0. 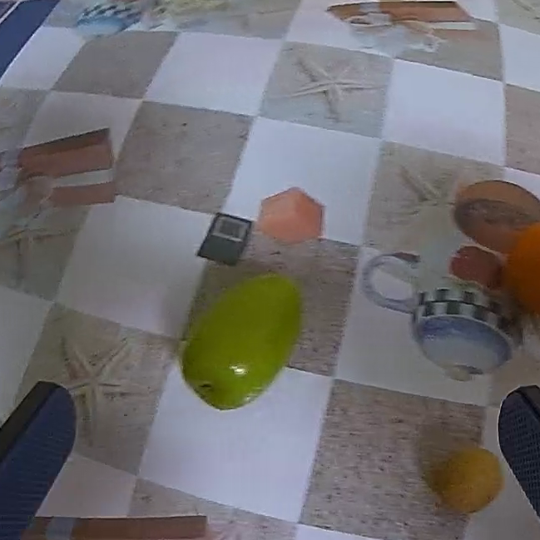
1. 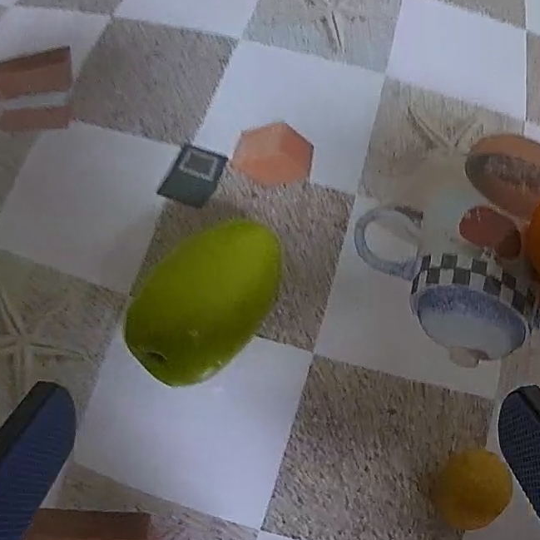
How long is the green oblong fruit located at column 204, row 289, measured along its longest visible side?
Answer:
57 millimetres
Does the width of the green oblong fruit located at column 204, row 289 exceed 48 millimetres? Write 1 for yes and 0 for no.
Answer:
0
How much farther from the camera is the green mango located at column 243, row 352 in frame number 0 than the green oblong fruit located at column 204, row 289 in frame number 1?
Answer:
36 millimetres
